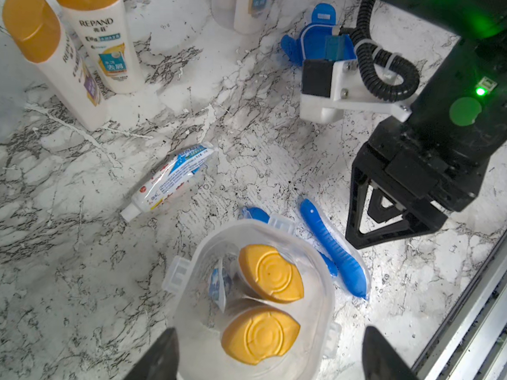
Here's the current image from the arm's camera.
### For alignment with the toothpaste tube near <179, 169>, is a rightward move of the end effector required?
no

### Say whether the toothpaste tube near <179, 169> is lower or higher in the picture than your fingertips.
higher

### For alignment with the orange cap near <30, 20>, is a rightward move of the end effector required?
no

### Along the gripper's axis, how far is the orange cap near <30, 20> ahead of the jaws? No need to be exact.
13 cm

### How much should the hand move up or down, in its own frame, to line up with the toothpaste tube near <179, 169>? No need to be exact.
3 cm down

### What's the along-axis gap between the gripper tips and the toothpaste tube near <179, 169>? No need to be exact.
18 cm

